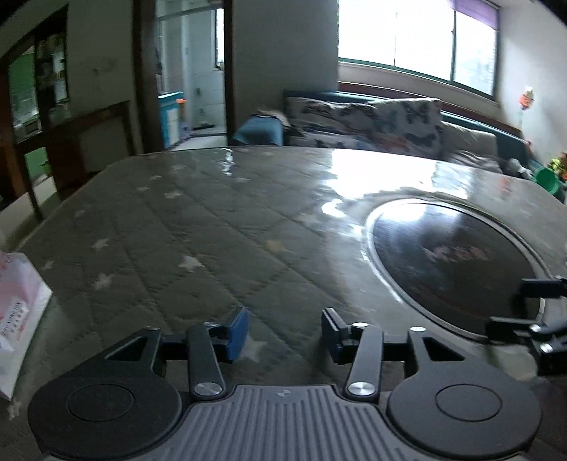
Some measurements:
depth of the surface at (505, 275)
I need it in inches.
Its depth is about 8.4 in.

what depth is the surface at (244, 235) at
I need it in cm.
That's 25.8 cm.

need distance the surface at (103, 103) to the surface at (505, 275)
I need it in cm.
Around 269.7 cm.

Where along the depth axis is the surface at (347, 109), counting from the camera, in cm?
Its depth is about 152.6 cm.

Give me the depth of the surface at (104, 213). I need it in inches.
The camera is 11.8 in from the surface at (104, 213).

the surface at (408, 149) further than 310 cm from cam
No.

